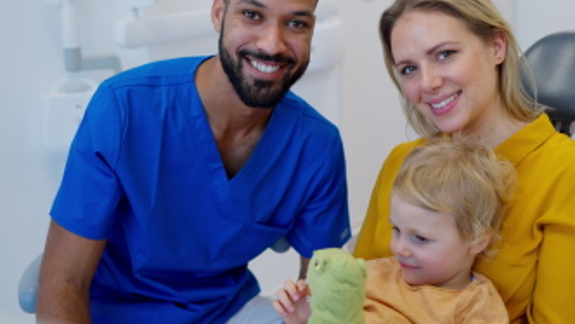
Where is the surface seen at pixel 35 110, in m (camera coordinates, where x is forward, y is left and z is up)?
(1.86, 0.60, 0.12)

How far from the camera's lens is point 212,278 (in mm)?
1450

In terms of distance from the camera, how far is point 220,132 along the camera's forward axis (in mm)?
1389

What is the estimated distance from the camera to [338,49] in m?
2.31

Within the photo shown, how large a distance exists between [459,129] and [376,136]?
2.08 metres

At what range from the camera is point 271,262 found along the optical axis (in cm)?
243

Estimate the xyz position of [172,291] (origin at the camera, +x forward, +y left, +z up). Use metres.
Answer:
(1.41, 0.21, -0.23)

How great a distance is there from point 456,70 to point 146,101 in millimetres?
534

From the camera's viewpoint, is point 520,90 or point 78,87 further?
point 78,87

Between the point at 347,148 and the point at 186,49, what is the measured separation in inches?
44.3

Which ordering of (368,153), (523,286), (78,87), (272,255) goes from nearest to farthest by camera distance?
(523,286), (78,87), (272,255), (368,153)

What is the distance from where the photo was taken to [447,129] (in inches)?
46.9

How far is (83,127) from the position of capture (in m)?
1.33

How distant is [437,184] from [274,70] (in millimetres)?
404

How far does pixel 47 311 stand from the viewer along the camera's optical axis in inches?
48.7

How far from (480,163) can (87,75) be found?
3.85 ft

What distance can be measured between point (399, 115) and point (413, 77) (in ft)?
7.28

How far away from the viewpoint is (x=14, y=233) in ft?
6.20

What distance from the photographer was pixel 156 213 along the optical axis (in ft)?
4.44

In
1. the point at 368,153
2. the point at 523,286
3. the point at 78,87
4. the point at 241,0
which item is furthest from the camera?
the point at 368,153

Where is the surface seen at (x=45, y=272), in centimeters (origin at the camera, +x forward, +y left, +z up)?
(128, 39, -18)

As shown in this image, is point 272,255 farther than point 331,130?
Yes

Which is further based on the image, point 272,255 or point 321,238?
point 272,255
